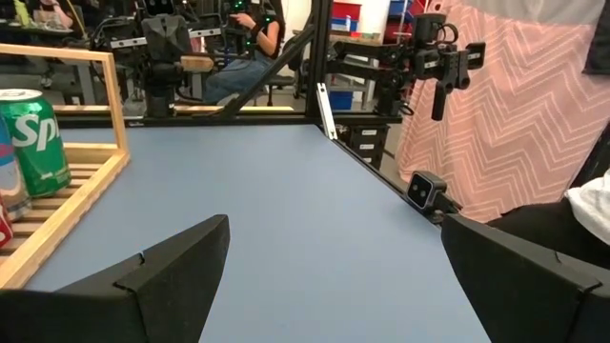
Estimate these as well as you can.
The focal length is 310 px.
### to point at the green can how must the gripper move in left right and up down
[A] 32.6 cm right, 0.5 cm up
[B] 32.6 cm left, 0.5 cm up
[B] 32.6 cm left, 0.5 cm up

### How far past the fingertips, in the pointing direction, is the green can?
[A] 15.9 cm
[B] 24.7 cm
[B] 24.7 cm

